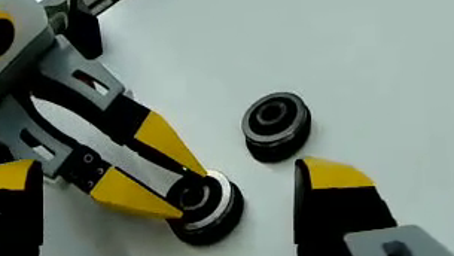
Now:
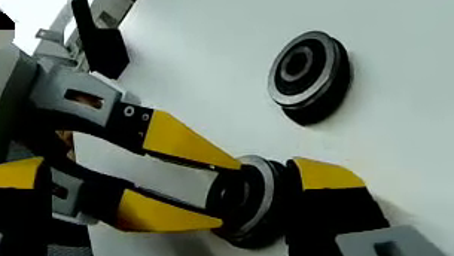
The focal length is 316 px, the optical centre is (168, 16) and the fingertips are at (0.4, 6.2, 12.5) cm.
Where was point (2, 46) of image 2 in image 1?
[36, 9]
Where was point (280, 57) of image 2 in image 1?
[259, 103]
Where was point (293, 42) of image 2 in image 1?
[273, 95]
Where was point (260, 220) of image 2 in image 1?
[213, 221]
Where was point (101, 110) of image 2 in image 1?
[104, 97]
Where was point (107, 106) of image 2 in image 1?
[111, 95]
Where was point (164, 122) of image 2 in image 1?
[157, 123]
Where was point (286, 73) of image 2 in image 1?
[260, 117]
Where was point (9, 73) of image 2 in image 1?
[34, 35]
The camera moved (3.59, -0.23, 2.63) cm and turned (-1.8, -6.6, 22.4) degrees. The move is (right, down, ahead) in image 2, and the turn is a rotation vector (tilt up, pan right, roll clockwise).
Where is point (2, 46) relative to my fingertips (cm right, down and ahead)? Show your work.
In image 1: (36, 9)
Lens distortion: too large to triangulate
Depth by eye ≈ 14.5 cm
Right of the camera ≈ -8.5 cm
Down from the camera ≈ 1.6 cm
From the fingertips = (right, down, depth) - fingertips = (-8.5, 1.6, 14.5) - (0.4, 6.2, 12.5) = (-8.9, -4.6, 2.0) cm
Between the fingers? no
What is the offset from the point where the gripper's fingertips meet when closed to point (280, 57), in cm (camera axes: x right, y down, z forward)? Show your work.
In image 1: (259, 103)
Lens distortion: too large to triangulate
Depth by eye ≈ 15.5 cm
Right of the camera ≈ 5.8 cm
Down from the camera ≈ 2.1 cm
From the fingertips = (right, down, depth) - fingertips = (5.8, 2.1, 15.5) - (0.4, 6.2, 12.5) = (5.4, -4.1, 3.0) cm
Between the fingers? no
